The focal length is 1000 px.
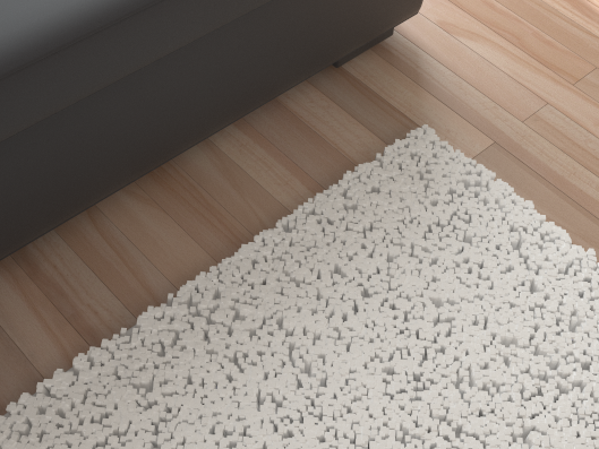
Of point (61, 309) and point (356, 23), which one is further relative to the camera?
point (356, 23)

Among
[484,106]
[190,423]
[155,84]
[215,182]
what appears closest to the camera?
[190,423]

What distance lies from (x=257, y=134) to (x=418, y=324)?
0.53m

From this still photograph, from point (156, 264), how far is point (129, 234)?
0.08 m

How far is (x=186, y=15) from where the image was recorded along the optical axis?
1.55m

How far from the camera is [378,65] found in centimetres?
209

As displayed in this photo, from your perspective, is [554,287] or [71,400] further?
[554,287]

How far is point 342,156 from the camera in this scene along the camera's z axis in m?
1.92

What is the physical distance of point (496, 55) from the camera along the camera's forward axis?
2118mm

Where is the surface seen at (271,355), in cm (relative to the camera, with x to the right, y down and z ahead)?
(-4, 21, 162)

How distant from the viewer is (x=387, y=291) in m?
1.70

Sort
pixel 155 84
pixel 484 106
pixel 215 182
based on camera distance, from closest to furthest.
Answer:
pixel 155 84
pixel 215 182
pixel 484 106

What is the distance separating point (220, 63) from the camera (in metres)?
1.73

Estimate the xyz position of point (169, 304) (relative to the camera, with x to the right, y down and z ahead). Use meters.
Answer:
(-0.21, 0.13, 1.69)

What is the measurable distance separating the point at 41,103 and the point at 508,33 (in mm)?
1123

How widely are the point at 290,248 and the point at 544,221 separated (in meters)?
0.47

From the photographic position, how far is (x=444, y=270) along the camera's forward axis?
1.73m

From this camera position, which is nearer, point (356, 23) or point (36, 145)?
point (36, 145)

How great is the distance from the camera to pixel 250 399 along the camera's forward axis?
1.56 meters

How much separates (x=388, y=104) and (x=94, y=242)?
65 centimetres

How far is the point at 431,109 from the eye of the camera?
201 centimetres

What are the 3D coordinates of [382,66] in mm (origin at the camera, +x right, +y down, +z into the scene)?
(175, -336, 2087)

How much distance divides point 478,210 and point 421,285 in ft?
0.66
